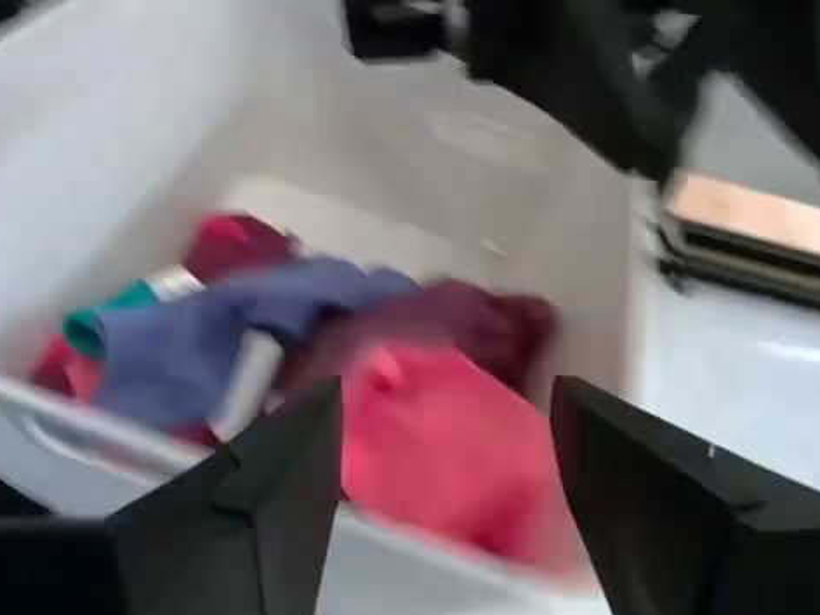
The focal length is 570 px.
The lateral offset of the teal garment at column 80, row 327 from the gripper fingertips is eighteen centimetres left.
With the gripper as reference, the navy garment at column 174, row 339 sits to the left.
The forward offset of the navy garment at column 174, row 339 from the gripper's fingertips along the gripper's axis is sixteen centimetres.
